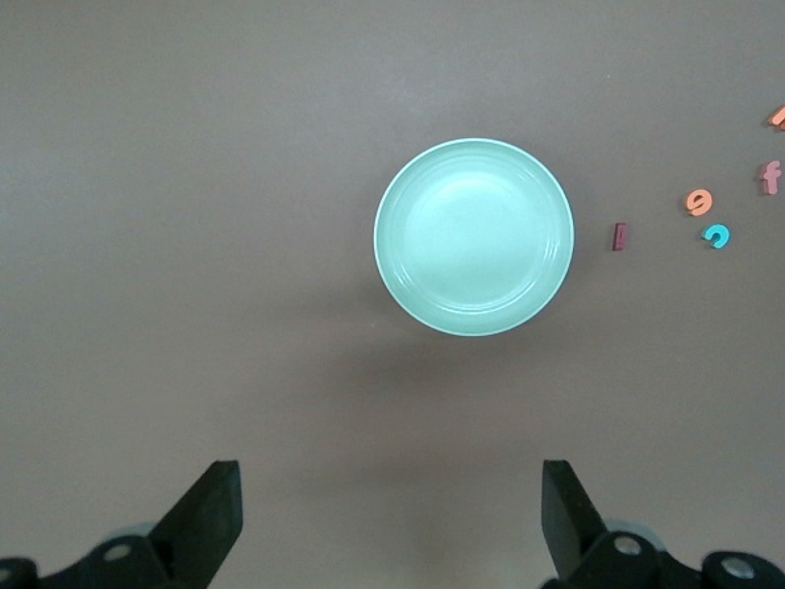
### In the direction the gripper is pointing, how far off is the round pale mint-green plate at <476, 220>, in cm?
36.6

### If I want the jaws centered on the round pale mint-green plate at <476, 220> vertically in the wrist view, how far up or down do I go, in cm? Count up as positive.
8.9

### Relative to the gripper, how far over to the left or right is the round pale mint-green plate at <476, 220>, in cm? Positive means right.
6.1

